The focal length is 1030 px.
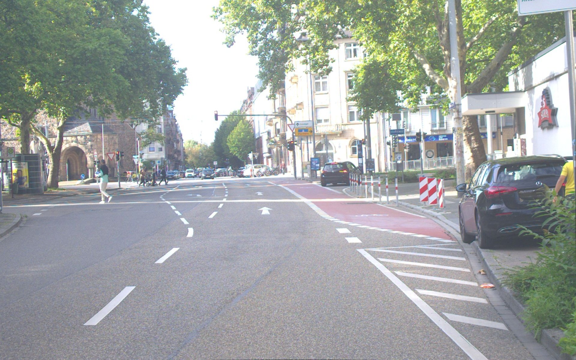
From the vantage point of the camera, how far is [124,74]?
64.3 meters

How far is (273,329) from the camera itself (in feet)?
30.7

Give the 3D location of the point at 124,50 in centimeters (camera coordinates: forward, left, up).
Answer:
(6069, 953, 737)

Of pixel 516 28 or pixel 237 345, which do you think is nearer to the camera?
pixel 237 345

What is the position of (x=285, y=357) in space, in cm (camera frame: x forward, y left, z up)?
(800, 0, -140)

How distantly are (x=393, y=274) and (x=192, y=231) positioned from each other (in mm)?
10094

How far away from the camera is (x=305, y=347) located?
843cm

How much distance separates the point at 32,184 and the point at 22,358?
6261cm

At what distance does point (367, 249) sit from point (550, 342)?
29.9 feet

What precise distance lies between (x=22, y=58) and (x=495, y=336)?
52320 millimetres

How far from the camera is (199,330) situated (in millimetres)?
9355

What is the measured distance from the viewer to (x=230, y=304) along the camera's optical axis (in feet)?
35.8

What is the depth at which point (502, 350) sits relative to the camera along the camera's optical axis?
26.9ft

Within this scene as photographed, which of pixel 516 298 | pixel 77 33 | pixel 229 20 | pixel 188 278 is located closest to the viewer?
pixel 516 298

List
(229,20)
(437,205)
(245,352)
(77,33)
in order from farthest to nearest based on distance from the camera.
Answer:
1. (77,33)
2. (229,20)
3. (437,205)
4. (245,352)

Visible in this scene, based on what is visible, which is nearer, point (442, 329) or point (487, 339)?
point (487, 339)

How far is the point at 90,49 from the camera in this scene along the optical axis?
60.1m

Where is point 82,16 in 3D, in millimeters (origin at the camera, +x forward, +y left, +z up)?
(60962, 12054, 9404)

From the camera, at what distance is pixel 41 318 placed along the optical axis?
10213mm

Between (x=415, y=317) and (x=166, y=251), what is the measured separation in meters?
8.60

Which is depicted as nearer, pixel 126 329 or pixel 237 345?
pixel 237 345

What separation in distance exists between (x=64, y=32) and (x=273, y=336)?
5470 cm

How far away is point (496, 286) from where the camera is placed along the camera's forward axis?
39.9 ft
